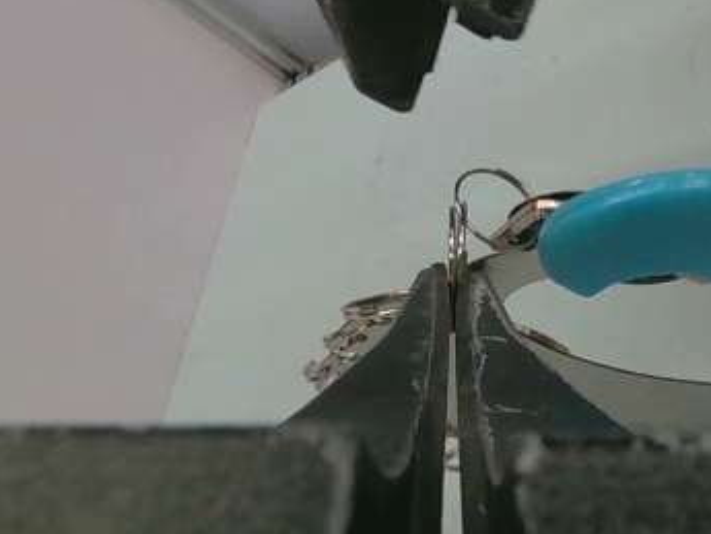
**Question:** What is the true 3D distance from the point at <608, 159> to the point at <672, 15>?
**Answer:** 11.2 cm.

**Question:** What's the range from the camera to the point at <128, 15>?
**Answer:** 84.0 cm.

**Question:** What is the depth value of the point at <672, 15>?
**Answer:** 50.1 cm.

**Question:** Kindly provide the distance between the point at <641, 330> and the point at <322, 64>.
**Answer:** 62.3 cm.

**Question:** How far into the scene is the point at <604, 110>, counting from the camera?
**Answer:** 51.0 cm.

